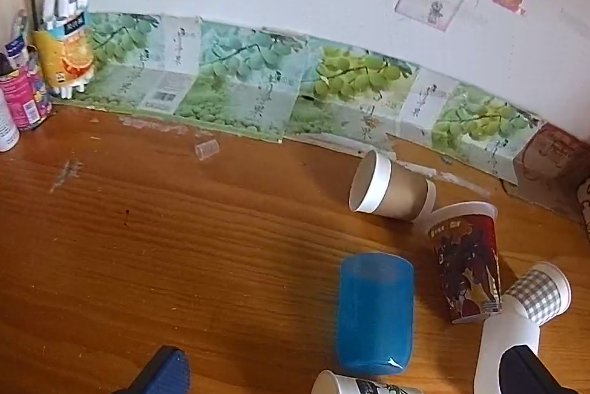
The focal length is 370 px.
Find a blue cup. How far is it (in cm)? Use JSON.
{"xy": [375, 311], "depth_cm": 31.4}
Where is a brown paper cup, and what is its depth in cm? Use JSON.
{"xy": [385, 188], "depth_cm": 38.7}
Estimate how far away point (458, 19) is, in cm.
39.1
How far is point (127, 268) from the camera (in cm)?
32.4
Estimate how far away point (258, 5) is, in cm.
39.8
